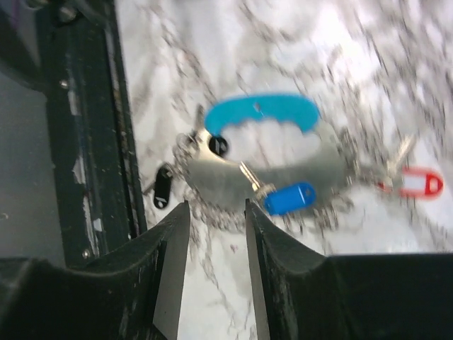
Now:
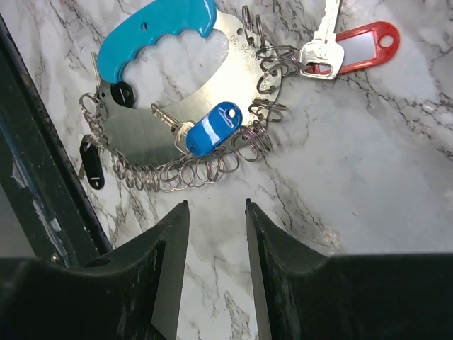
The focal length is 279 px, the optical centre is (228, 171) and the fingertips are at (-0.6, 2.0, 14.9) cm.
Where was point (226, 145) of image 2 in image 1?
[295, 213]
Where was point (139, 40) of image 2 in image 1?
[249, 113]
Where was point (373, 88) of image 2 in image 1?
[417, 212]
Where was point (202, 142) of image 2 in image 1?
[277, 205]
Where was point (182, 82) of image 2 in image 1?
[272, 155]
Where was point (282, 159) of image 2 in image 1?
[336, 237]
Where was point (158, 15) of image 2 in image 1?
[273, 104]
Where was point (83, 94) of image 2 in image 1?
[181, 133]
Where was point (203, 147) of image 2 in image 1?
[276, 208]
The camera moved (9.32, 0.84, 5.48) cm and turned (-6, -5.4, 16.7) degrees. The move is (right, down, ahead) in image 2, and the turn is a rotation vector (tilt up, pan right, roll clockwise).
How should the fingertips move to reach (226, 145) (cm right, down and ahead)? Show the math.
Same point in image 1: (295, 213)
Lens distortion: small
Without the rotation = (295, 213) rotated by (6, 5.4, -16.7) degrees = (328, 159)
Disparity in x = 328 - 226 = 102 px
Pixels from centre = 328 - 228 = 100 px
Depth = (focal length × move right - pixels from centre × move ahead) / disparity = (279 × 9.32 - 100 × 5.48) / 102 = (2600.28 - 548) / 102 = 2052.28 / 102 = 20.1 cm
Right of the camera = (x - centre x) × depth / focal length = (226 - 228) × 20.1 / 279 = -0.1 cm
Down from the camera = (y - centre y) × depth / focal length = (145 - 171) × 20.1 / 279 = -1.9 cm
Offset = (right, down, depth) - fingertips = (-0.1, -1.9, 20.1) - (-0.6, 2.0, 14.9) = (0.5, -3.9, 5.2) cm
If I closed now, would that point be between the fingertips? no
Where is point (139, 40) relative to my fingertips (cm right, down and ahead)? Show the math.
Same point in image 1: (249, 113)
Lens distortion: small
Without the rotation = (249, 113) rotated by (6, 5.4, -16.7) degrees = (254, 74)
Disparity in x = 254 - 139 = 115 px
Pixels from centre = 254 - 228 = 26 px
Depth = (focal length × move right - pixels from centre × move ahead) / disparity = (279 × 9.32 - 26 × 5.48) / 115 = (2600.28 - 142.48) / 115 = 2457.8 / 115 = 21.4 cm
Right of the camera ≈ -6.9 cm
Down from the camera ≈ -10.2 cm
Offset = (right, down, depth) - fingertips = (-6.9, -10.2, 21.4) - (-0.6, 2.0, 14.9) = (-6.3, -12.2, 6.5) cm
If I closed now, would that point be between the fingertips? no
